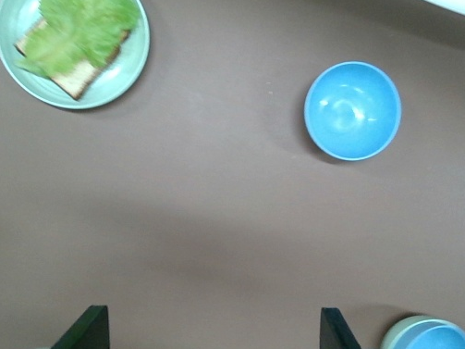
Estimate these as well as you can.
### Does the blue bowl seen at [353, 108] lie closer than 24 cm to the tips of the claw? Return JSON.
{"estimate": false}

